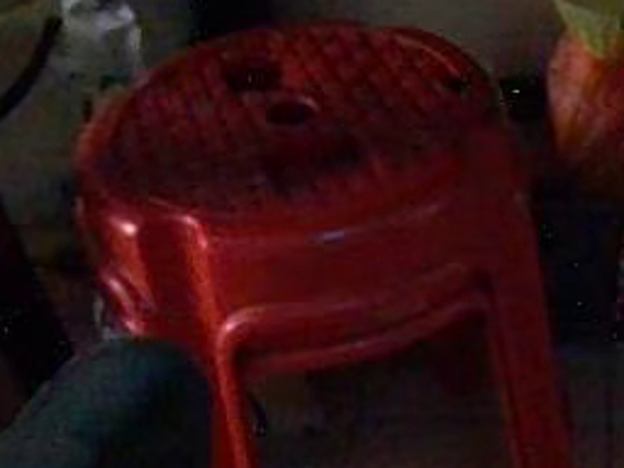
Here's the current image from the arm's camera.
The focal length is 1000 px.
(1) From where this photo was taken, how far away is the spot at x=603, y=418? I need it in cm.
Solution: 99.5 centimeters.
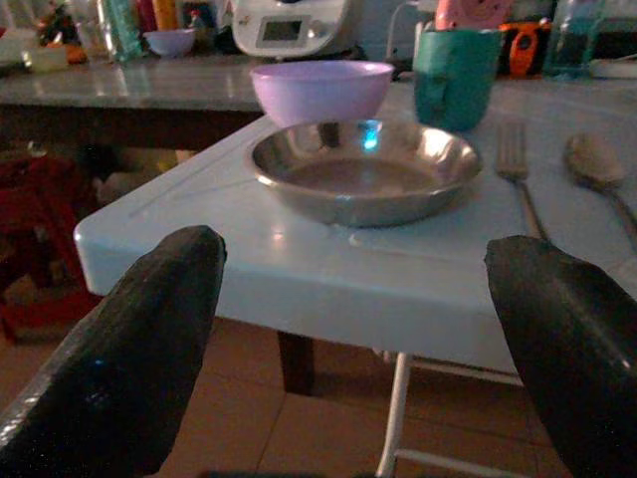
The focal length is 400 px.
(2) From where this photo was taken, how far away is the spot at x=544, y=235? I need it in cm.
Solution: 21.9 centimeters.
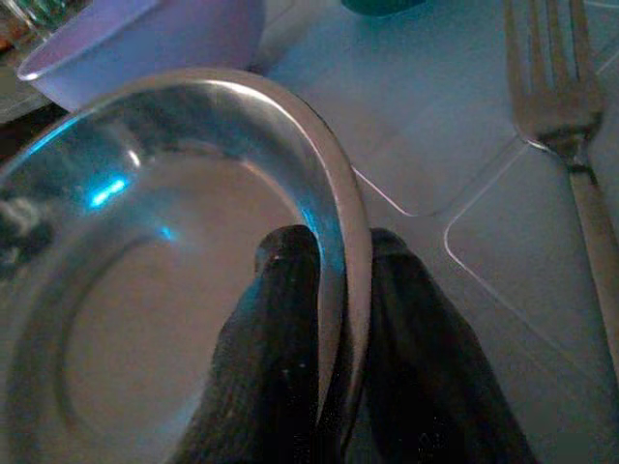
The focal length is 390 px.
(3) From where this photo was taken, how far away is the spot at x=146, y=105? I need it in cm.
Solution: 14.6 centimeters.
